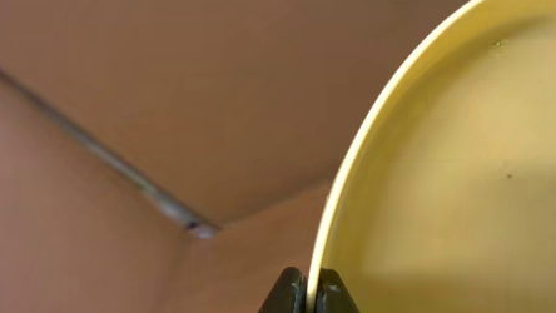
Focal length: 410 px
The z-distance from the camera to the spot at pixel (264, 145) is 74cm.
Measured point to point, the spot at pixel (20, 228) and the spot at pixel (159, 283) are 28cm apart.
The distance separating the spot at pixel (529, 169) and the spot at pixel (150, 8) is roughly 60cm.
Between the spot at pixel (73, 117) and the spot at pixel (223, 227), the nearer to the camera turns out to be the spot at pixel (73, 117).
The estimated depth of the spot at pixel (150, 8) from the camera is 60cm.
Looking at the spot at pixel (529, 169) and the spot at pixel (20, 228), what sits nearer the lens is the spot at pixel (529, 169).
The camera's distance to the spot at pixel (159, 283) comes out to 89cm.
